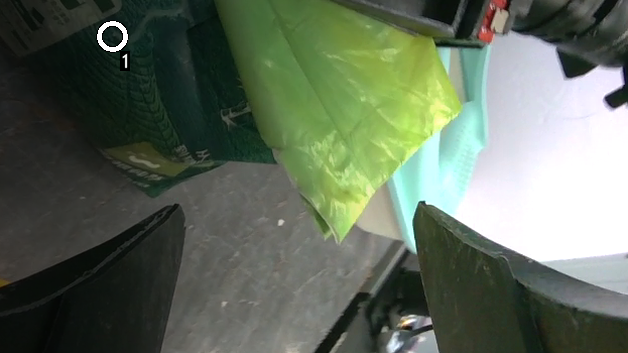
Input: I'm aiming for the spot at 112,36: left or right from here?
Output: Left
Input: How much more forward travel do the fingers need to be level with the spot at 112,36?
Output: About 8.2 cm
